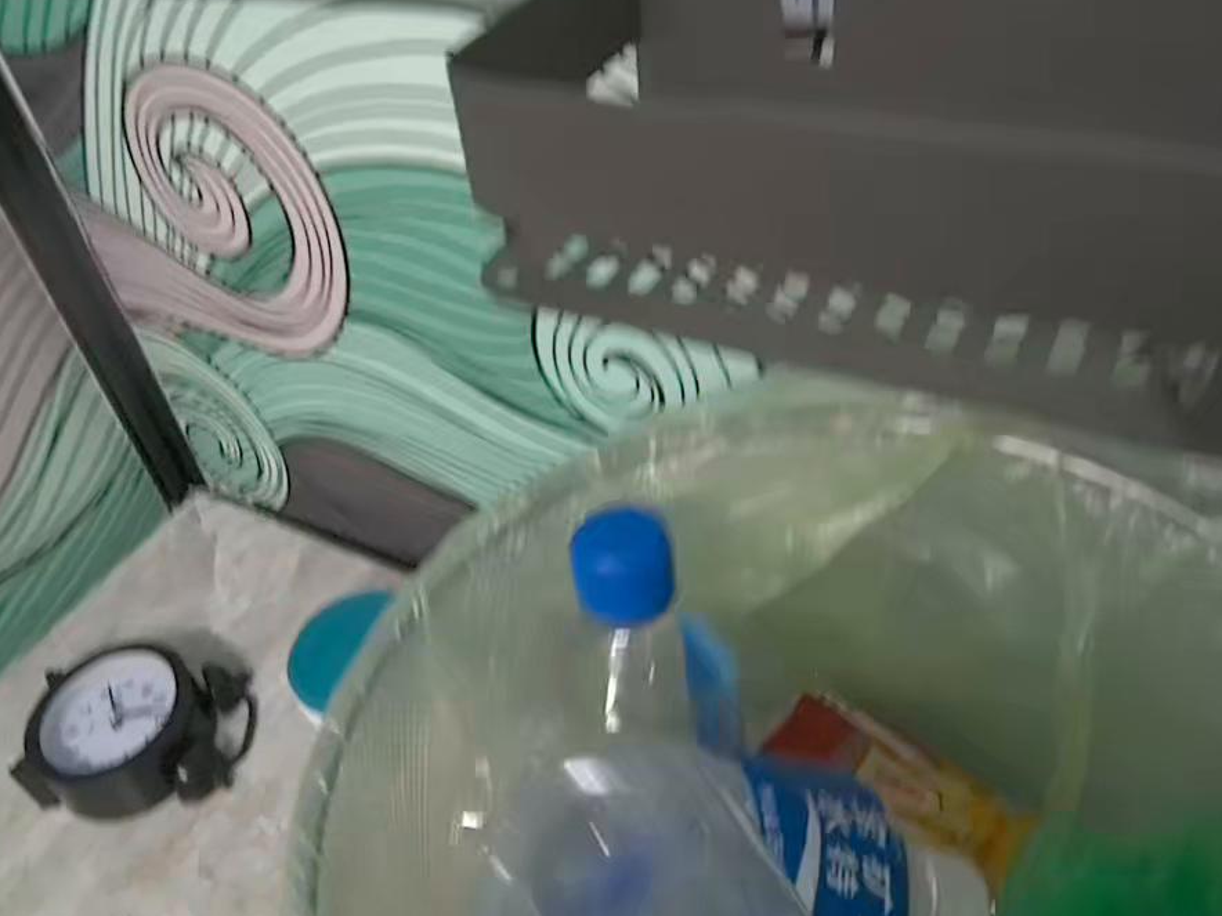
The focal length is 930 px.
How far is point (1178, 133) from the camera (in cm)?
26.6
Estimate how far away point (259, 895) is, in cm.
53.2
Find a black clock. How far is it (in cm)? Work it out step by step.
Location: (119, 742)
Endpoints: (37, 705), (233, 767)
Apparent span = sqrt((233 - 37)^2 + (767 - 705)^2) = 206 px
Real span: about 13.3 cm
Distance = focal length * real span / apparent span = 930 * 13.3 / 206 = 60.0 cm
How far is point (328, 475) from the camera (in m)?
0.71
